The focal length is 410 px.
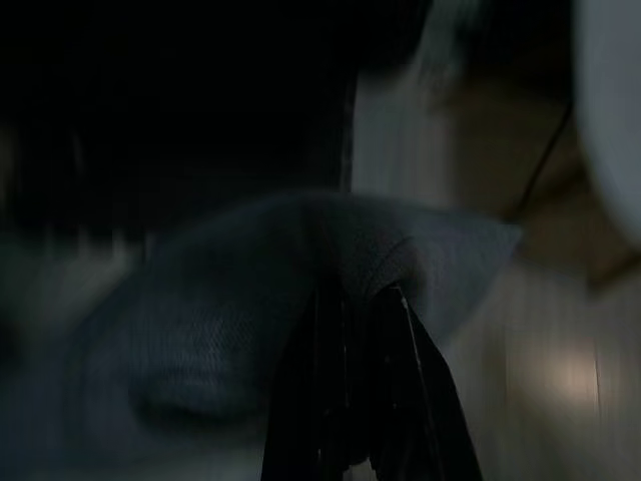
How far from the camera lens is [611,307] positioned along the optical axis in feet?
2.949

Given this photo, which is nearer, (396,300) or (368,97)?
(396,300)

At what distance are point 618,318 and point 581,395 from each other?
215 mm

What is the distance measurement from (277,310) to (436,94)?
93.0 centimetres

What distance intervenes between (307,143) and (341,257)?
725 mm

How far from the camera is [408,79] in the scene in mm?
930

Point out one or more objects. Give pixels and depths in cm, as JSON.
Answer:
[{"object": "pillow", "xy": [231, 321], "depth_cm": 9.7}]

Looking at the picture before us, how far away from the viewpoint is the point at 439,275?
0.113 metres

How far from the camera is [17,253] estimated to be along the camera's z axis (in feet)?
2.730

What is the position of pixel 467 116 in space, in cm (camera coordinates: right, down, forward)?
(30.3, -26.0, 86.1)

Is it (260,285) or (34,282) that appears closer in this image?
(260,285)

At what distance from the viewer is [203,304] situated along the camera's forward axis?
0.324ft

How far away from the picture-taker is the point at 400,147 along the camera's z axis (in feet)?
2.912

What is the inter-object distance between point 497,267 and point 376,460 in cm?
8.4

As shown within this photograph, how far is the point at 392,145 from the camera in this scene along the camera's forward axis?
2.907 feet

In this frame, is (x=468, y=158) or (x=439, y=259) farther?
(x=468, y=158)

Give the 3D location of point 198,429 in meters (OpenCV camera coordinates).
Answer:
(-0.031, 0.047, 0.101)

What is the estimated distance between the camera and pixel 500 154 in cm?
83.4
